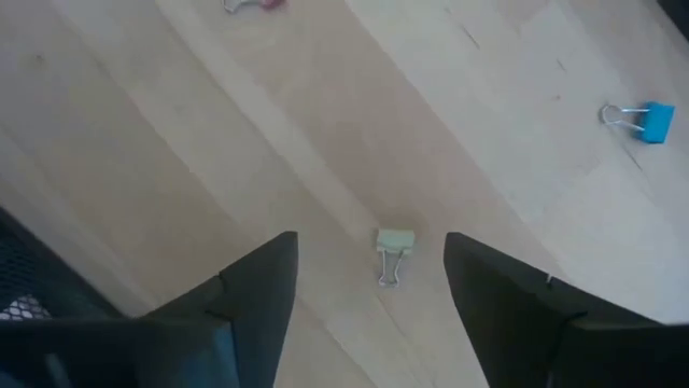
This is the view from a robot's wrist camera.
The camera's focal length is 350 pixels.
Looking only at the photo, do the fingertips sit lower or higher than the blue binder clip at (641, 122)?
lower
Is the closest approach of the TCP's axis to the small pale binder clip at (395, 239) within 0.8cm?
no
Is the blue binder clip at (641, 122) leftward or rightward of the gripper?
right
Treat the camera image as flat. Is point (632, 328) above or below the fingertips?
below
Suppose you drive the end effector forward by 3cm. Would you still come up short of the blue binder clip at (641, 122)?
yes
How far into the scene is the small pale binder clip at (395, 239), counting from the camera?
14.7cm
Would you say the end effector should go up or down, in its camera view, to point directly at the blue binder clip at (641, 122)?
up
